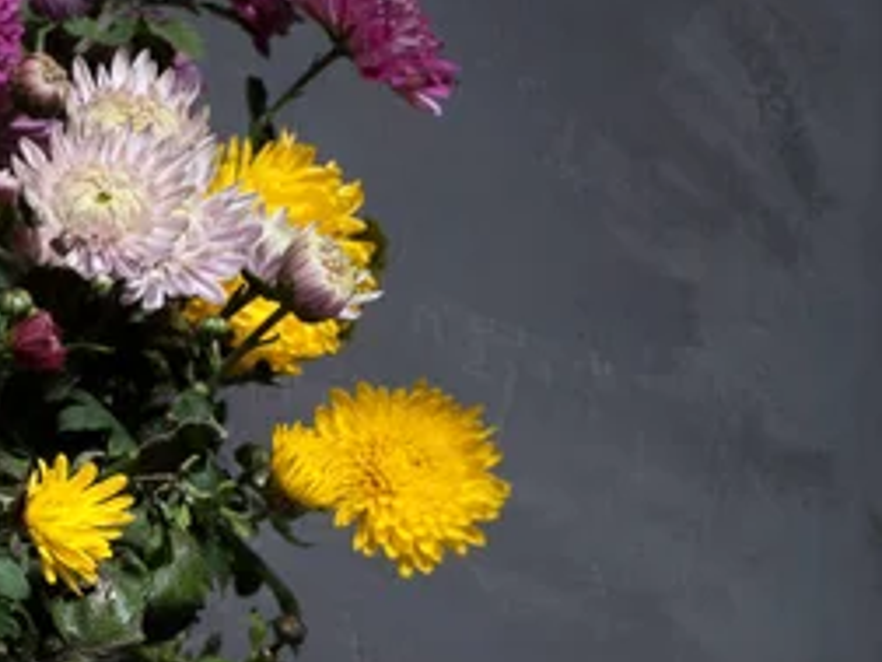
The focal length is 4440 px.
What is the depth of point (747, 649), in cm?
126.0
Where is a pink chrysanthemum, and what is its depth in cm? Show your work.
Location: (134, 211)
Edge pixels: (12, 169), (250, 253)
Apparent size = sqrt((250 - 12)^2 + (253 - 169)^2) = 252 px
Actual size: about 5.7 cm
Depth = focal length * actual size / apparent size = 4440 * 5.7 / 252 = 100.4 cm
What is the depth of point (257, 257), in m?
1.03
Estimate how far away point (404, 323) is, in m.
1.24
